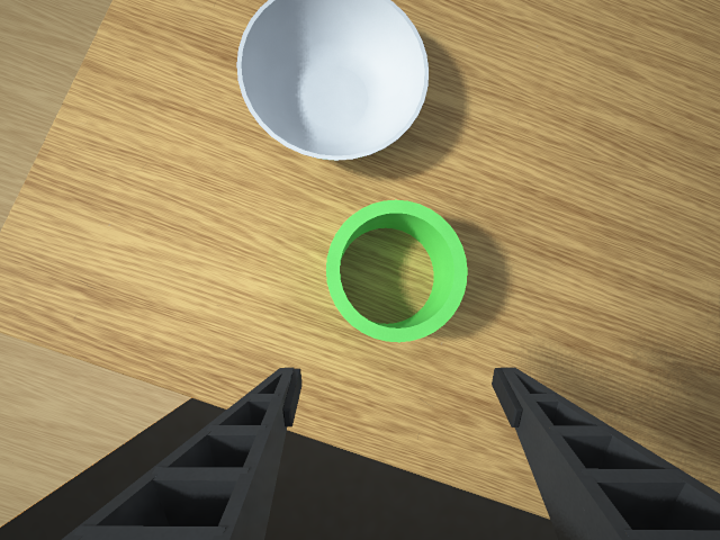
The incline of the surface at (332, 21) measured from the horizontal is 51°.
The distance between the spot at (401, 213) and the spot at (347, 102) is 11.6 centimetres.
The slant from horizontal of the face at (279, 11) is 67°.
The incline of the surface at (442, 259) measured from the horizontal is 90°.
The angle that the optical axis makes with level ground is 83°.
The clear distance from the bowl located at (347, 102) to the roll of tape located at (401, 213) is 3.6 centimetres.
